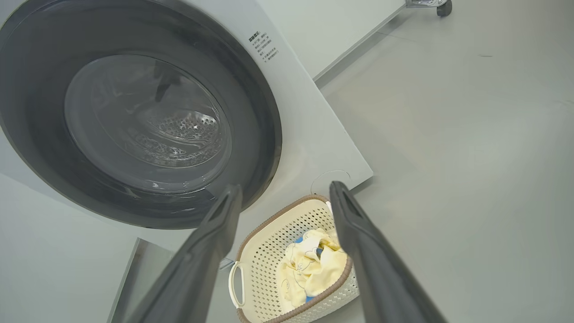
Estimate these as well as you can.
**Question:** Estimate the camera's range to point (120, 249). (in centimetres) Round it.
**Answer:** about 120 cm

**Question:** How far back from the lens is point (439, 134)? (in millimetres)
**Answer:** about 590 mm

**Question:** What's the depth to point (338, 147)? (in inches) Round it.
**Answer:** about 21 in

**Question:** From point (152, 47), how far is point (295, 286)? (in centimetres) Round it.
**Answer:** about 53 cm

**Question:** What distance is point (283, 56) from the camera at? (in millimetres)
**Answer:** about 380 mm

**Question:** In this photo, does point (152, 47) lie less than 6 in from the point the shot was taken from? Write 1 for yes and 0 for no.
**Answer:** 0

